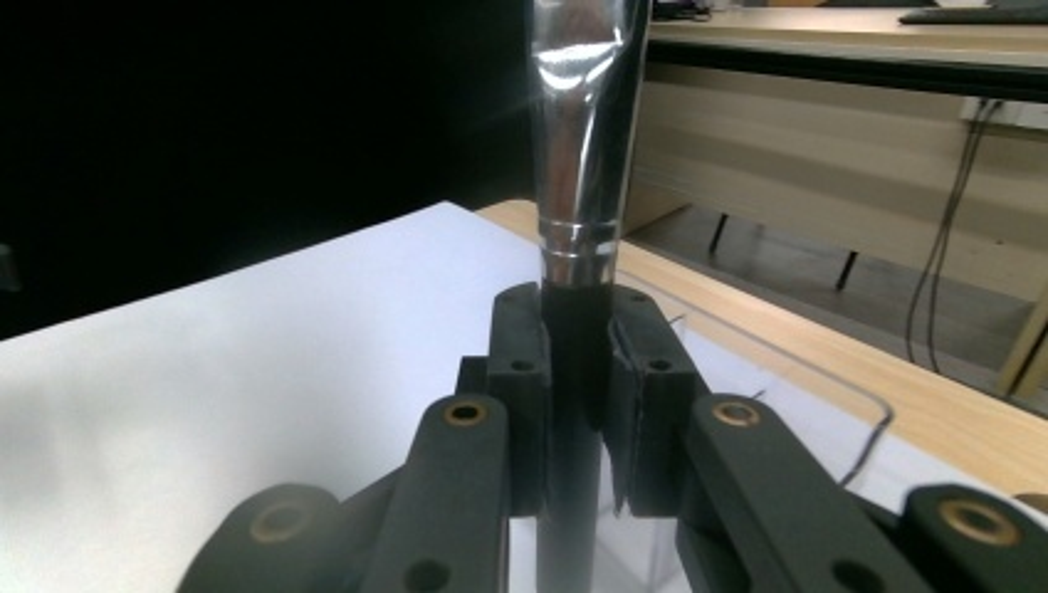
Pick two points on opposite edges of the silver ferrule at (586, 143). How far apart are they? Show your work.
Actual size ≈ 1.3 cm
Endpoints: (535, 143), (631, 143)
Apparent size = 631 - 535 = 96 px
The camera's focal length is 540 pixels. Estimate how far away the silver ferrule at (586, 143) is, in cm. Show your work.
Distance = focal length × actual size / apparent size = 540 × 1.3 / 96 = 7.3 cm
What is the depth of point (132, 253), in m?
0.689
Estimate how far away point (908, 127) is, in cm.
111.1
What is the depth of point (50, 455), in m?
0.306
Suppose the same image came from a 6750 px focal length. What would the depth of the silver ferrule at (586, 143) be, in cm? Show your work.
Distance = focal length × actual size / apparent size = 6750 × 1.3 / 96 = 91.4 cm
